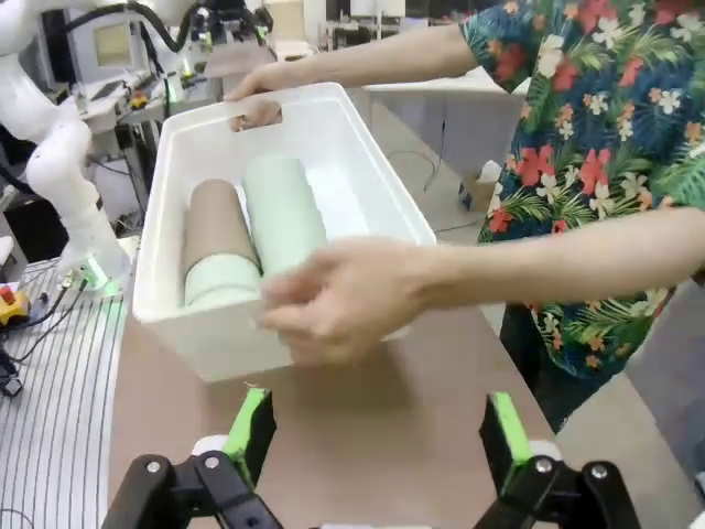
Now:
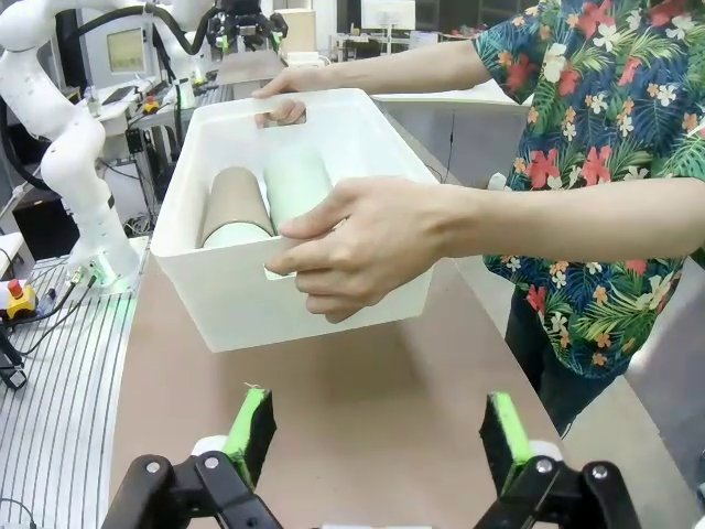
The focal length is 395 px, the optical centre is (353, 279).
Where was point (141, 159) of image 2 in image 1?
[131, 154]
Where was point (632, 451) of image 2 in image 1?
[629, 439]
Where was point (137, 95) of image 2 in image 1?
[125, 90]
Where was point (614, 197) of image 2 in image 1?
moved
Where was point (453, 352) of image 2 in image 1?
[446, 352]
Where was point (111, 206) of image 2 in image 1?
[100, 208]
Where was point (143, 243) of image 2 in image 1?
[134, 243]
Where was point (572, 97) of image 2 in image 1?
[568, 94]
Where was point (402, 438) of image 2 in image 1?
[396, 441]
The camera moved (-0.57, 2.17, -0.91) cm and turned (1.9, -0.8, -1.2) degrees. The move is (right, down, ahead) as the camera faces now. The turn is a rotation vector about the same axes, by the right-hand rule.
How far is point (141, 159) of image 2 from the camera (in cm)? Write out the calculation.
Match in image 1: (131, 154)
Lens distortion: too large to triangulate
Estimated depth ≈ 225.6 cm
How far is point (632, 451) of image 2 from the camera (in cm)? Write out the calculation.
Match in image 1: (629, 439)
Lens distortion: too large to triangulate
Estimated depth ≈ 128.0 cm
